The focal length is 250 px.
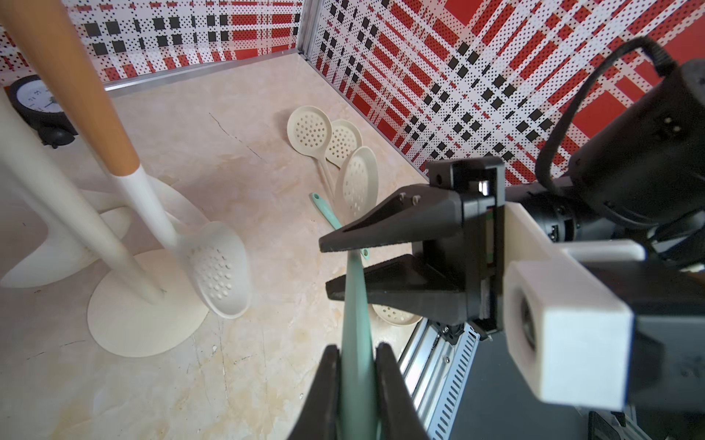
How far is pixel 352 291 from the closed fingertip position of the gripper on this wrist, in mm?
29

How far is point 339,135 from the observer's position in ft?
1.948

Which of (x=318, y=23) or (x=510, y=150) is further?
(x=318, y=23)

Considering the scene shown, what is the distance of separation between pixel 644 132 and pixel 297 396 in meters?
0.444

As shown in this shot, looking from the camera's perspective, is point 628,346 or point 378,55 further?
point 378,55

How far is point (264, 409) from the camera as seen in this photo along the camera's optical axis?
34.5cm

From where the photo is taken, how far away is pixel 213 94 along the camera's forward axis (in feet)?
1.835

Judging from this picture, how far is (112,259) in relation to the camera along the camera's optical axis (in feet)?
0.750

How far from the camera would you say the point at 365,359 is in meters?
0.084

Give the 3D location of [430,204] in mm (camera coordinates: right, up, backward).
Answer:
(40, 6, -134)

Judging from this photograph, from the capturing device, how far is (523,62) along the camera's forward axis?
0.530 meters

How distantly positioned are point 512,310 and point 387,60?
2.451 feet

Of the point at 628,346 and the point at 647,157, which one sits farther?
the point at 647,157

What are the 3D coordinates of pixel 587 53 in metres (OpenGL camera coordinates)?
(0.439, 0.292, -0.470)

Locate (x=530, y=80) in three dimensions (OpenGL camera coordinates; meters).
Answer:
(0.379, 0.279, -0.540)

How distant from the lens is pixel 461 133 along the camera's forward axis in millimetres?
681

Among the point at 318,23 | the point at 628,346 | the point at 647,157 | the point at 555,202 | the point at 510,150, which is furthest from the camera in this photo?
the point at 318,23

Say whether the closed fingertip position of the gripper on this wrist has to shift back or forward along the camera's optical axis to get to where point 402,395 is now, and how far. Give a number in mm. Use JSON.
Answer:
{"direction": "back", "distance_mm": 27}

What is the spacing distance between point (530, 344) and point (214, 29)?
78.7 centimetres

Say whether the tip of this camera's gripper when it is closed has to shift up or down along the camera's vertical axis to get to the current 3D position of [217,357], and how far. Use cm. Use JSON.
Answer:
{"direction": "down", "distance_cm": 13.6}

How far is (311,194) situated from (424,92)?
0.419 meters

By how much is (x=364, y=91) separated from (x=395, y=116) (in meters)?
0.125

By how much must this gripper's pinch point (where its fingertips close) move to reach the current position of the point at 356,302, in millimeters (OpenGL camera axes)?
(0, 15, -16)

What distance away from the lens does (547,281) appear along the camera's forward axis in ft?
0.251

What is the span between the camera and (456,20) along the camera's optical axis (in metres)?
0.558

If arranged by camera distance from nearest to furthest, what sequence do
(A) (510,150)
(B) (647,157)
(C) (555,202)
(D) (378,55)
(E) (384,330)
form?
(B) (647,157), (C) (555,202), (E) (384,330), (A) (510,150), (D) (378,55)

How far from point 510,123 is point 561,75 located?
0.399 ft
